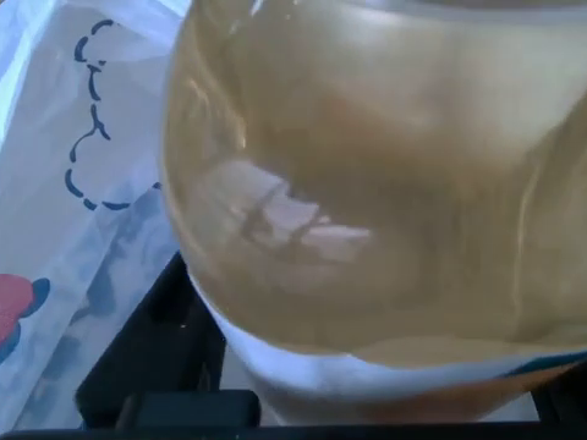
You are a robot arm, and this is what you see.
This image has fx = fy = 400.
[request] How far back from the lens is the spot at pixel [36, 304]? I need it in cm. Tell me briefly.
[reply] Depth: 13.7 cm.
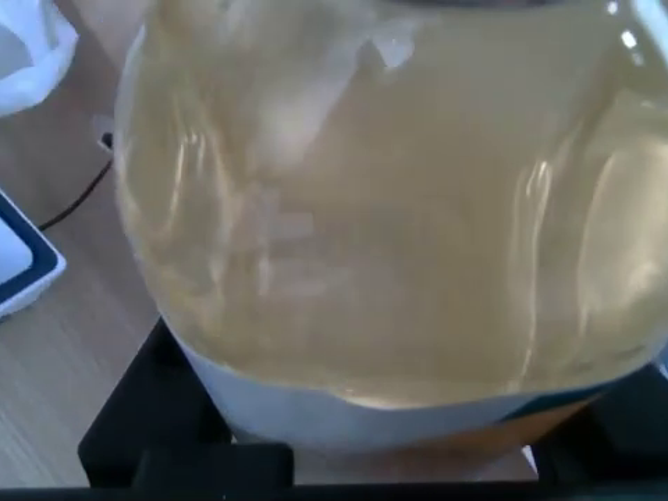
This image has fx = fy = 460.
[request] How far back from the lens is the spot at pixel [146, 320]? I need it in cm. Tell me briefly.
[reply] Depth: 44.9 cm.
